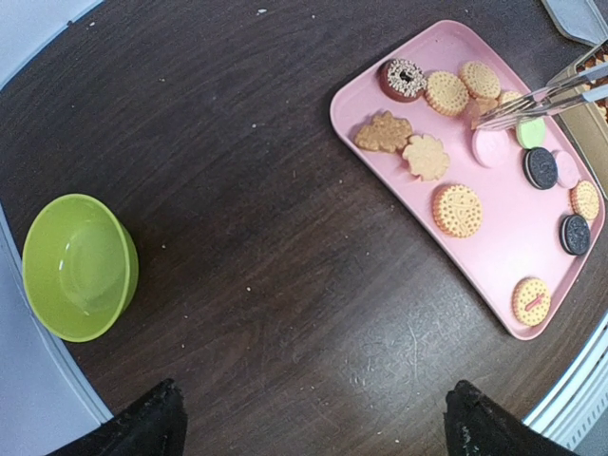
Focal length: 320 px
Query: Which side of the image would the lime-green bowl located at (81, 268) move toward on its way to the pink tray located at (516, 246), the left or the right?
Result: Right.
Query: Direction check: does moving the black cookie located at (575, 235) to the lime-green bowl located at (81, 268) mean going left or right in the image?
Result: Left.
Query: Would the gripper fingertips overshoot the lime-green bowl located at (81, 268) given a forward move of 80 mm?
Result: Nope.
